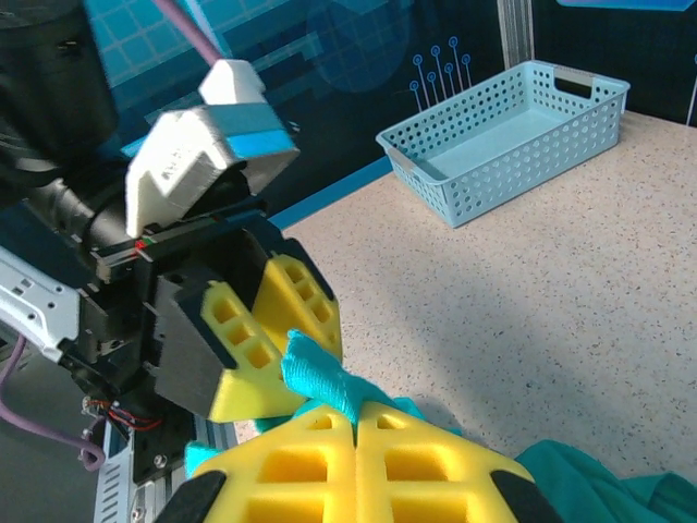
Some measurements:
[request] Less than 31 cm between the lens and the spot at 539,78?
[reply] no
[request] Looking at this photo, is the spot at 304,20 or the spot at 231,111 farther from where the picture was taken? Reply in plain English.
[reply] The spot at 304,20 is further away.
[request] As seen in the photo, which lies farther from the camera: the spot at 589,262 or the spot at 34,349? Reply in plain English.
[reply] Looks like the spot at 34,349.
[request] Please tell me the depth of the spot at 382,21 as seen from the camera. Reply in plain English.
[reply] Approximately 69.3 cm.
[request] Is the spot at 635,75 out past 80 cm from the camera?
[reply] no
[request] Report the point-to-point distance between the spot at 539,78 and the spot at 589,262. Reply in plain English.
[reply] 37.1 cm
